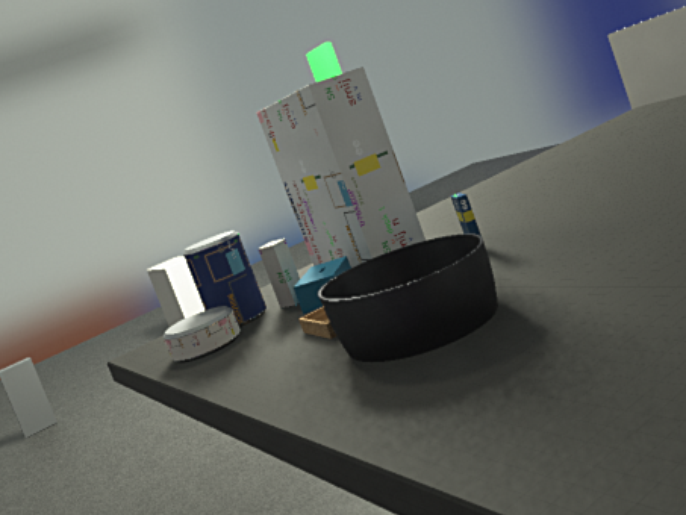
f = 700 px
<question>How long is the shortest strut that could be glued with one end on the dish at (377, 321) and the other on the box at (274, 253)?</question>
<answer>8 inches</answer>
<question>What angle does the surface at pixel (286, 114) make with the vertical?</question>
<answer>0 deg</answer>
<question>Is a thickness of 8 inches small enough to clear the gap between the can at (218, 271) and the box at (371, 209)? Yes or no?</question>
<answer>no</answer>
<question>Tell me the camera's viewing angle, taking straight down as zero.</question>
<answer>80 deg</answer>
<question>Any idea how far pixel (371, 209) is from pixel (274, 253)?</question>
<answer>5 inches</answer>
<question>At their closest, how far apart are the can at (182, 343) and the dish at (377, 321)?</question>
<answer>7 inches</answer>
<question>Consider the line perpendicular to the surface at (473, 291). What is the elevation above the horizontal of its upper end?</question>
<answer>5 deg</answer>
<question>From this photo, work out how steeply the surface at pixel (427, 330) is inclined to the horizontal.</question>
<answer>81 deg</answer>
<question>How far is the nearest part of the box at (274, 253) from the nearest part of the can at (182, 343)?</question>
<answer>3 inches</answer>
